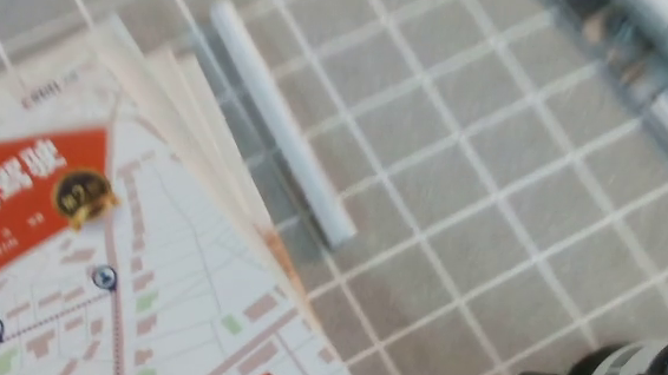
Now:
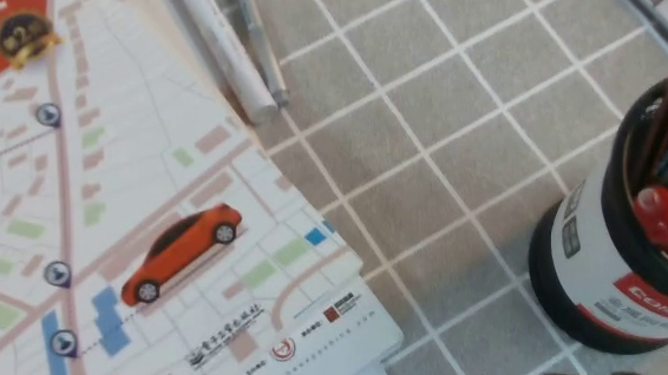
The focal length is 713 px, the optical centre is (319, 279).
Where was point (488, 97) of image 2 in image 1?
[523, 246]
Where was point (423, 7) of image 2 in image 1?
[464, 153]
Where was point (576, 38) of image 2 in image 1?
[614, 187]
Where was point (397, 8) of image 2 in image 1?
[439, 150]
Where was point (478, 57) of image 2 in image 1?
[516, 204]
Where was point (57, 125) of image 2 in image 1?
[113, 288]
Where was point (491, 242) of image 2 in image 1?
out of view
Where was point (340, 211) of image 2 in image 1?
[376, 358]
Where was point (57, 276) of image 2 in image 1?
out of view
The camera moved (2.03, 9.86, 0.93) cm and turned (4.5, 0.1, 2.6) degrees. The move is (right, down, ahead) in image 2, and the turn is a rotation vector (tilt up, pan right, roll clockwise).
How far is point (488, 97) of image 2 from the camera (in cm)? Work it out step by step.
Match in image 1: (523, 246)
Lens distortion: small
Corrected for the turn = (523, 246) rotated by (-4.5, -0.1, -2.6) degrees = (521, 293)
Shift in y = 293 - 97 = 196 px
Pixels from centre = 293 - 279 = 14 px
Depth = (focal length × move down - pixels from centre × move ahead) / shift = (713 × 9.86 - 14 × 0.93) / 196 = (7030.18 - 13.02) / 196 = 7017.16 / 196 = 35.8 cm
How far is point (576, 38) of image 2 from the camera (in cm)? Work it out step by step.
Match in image 1: (614, 187)
Lens distortion: small
Corrected for the turn = (614, 187) rotated by (-4.5, -0.1, -2.6) degrees = (607, 230)
Shift in y = 230 - 38 = 192 px
Pixels from centre = 230 - 279 = -49 px
Depth = (focal length × move down - pixels from centre × move ahead) / shift = (713 × 9.86 - (-49) × 0.93) / 192 = (7030.18 - (-45.57)) / 192 = 7075.75 / 192 = 36.9 cm
